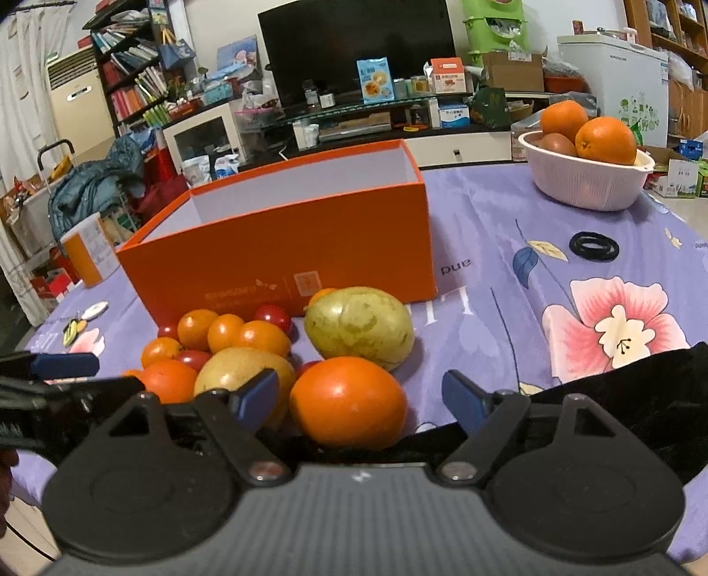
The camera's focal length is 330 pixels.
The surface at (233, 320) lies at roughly 25 centimeters from the camera.
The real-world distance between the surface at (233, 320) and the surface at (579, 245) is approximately 34 centimeters.
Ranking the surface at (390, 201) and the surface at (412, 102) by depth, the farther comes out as the surface at (412, 102).
